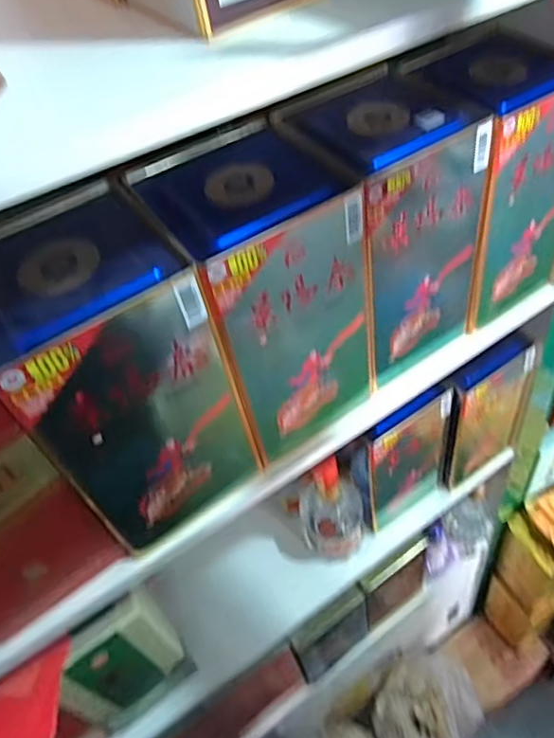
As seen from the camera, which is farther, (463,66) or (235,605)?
(235,605)

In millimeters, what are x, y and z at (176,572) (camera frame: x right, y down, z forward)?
(-146, 303, 951)

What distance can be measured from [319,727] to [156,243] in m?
1.317

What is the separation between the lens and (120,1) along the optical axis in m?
0.402

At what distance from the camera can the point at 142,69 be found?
35.4 cm

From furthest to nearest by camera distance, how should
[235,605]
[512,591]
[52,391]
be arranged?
[512,591], [235,605], [52,391]

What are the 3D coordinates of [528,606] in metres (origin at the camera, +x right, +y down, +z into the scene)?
(0.601, 0.558, 1.403)

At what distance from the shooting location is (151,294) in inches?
15.44

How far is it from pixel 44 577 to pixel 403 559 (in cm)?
72.0

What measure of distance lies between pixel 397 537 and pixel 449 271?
543mm

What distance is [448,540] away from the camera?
1.226 meters

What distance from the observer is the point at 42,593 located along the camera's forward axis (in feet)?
1.784

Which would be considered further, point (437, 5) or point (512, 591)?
point (512, 591)

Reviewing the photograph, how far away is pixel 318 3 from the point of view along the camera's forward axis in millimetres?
364

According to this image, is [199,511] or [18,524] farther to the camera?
[199,511]

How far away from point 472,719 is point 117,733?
1024 mm

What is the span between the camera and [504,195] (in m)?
0.539

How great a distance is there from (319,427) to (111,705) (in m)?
0.445

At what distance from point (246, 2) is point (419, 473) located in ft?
2.354

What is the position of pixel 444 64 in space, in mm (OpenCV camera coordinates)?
(164, -298, 540)

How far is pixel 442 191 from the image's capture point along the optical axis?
491 millimetres

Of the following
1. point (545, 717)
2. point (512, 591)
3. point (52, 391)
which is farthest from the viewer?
point (545, 717)

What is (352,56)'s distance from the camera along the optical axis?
352 millimetres
